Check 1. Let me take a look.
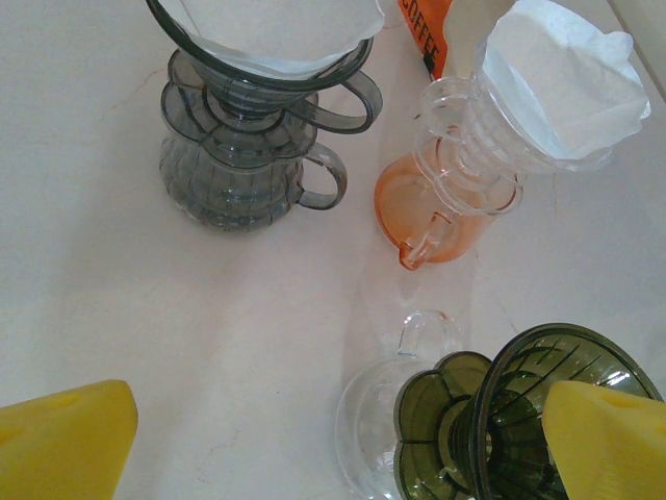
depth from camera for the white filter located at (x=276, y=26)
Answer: 167 millimetres
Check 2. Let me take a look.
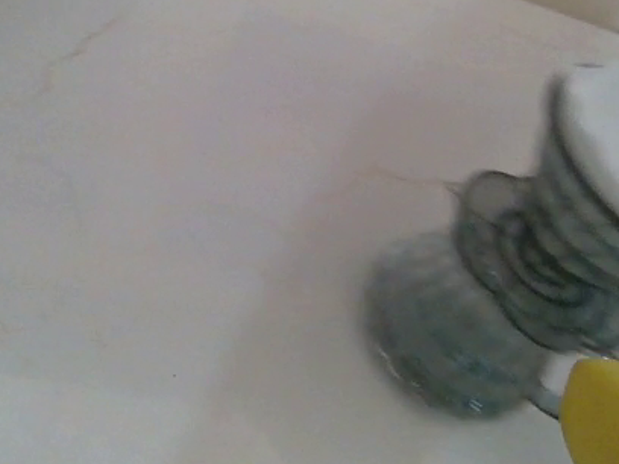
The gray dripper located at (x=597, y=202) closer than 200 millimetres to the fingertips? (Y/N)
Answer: Y
